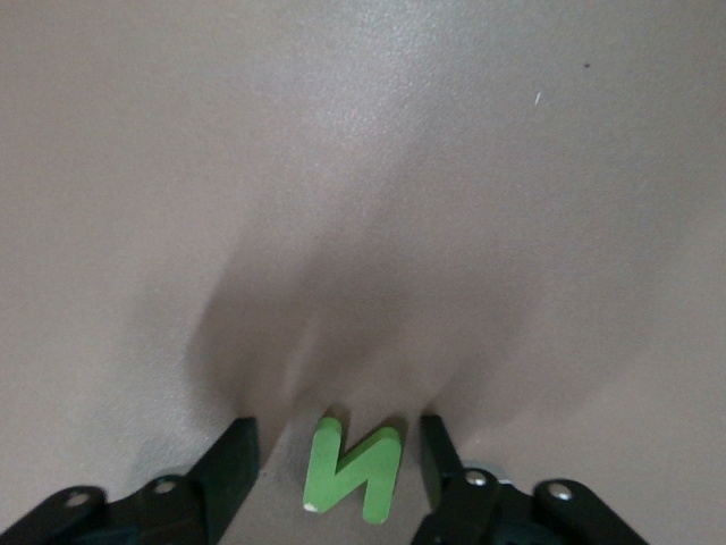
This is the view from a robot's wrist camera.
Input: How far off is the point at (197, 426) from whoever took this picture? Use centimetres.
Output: 15.1 cm.
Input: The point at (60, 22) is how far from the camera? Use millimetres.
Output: 132 mm.
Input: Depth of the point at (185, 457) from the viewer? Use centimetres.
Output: 15.3 cm.
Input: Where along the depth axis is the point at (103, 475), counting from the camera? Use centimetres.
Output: 15.4 cm.
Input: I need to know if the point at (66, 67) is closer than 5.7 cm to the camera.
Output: No.
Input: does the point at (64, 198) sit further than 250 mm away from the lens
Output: No.
